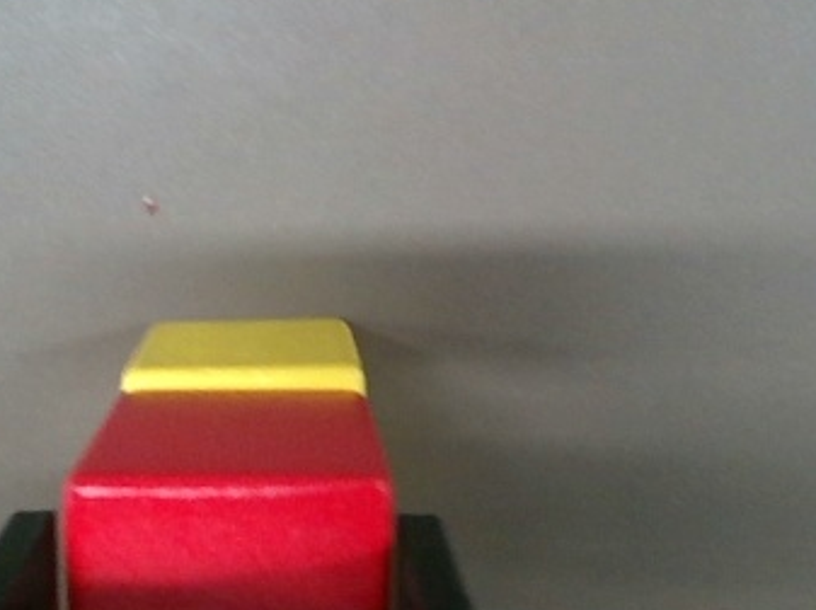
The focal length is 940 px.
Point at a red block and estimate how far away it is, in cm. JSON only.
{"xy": [231, 516], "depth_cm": 14.0}
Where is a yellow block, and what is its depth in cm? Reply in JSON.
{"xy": [306, 352], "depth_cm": 20.3}
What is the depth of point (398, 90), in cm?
23.3
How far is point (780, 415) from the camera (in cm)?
24.3
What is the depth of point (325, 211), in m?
0.236
